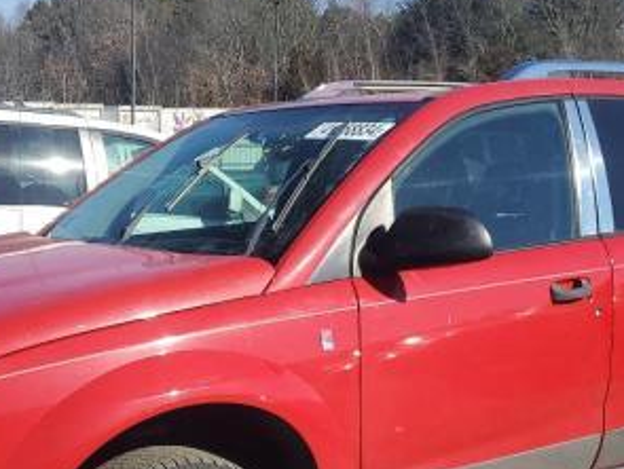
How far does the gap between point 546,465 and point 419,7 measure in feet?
201

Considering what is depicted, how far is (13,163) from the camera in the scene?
7.25 m

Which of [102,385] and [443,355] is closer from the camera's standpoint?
[102,385]

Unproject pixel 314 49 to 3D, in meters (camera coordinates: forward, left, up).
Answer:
(65.61, -0.08, 10.49)

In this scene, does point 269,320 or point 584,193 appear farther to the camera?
point 584,193

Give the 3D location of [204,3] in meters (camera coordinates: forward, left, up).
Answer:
(75.07, 7.08, 15.09)

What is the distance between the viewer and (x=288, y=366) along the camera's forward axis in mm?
3196

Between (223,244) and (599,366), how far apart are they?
4.72ft

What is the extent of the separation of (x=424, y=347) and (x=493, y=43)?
58.2 meters

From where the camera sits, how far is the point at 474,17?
61.5 meters

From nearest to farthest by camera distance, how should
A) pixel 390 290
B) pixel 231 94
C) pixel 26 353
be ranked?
pixel 26 353 → pixel 390 290 → pixel 231 94

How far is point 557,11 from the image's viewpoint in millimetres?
60472

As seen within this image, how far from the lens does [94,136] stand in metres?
7.68

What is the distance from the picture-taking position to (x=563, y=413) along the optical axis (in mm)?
3933

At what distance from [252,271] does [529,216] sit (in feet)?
3.88

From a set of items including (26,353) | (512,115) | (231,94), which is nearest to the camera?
(26,353)

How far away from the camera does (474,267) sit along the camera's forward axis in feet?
12.1

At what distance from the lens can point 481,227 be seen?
3424 millimetres

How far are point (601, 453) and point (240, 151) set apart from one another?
5.58 ft

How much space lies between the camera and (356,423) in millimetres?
3351

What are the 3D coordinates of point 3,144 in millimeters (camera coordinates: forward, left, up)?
(7230, 1979, 577)

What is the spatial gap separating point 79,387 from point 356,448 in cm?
92

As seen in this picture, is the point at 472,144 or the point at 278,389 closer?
the point at 278,389
